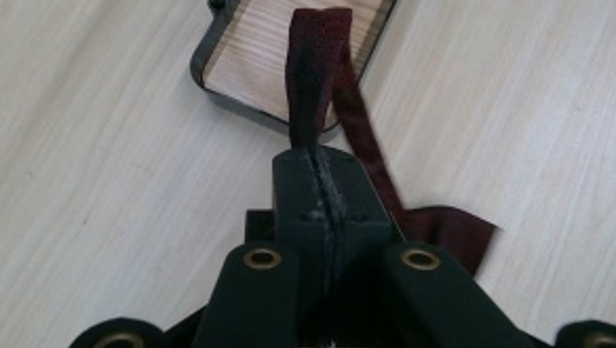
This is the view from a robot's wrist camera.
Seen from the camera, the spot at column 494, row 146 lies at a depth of 11.2 inches.
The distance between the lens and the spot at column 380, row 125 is 11.4 inches.
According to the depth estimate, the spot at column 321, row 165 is 4.5 inches from the camera.
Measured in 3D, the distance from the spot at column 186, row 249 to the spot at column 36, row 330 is 4.1 inches.
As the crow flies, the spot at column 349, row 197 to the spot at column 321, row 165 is 1.0 inches.
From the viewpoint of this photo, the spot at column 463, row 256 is 10.7 inches away.
